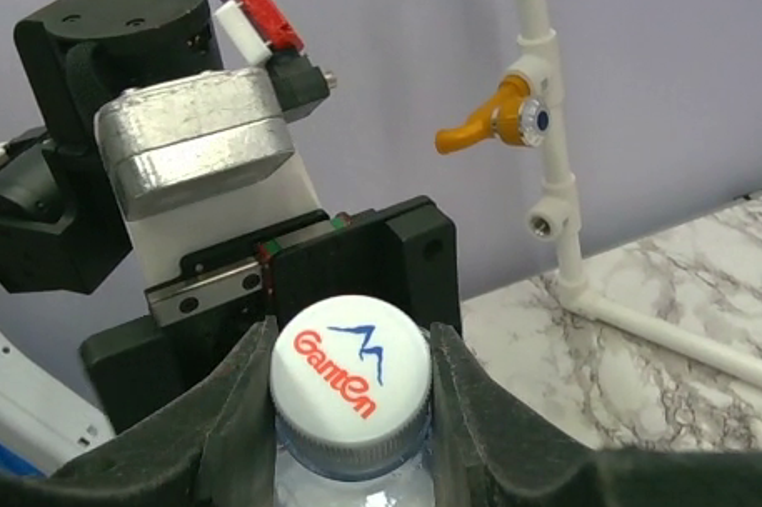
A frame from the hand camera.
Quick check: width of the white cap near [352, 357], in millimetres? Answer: Something like 29 mm.
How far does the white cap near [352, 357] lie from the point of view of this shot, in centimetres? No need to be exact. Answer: That's 12 cm.
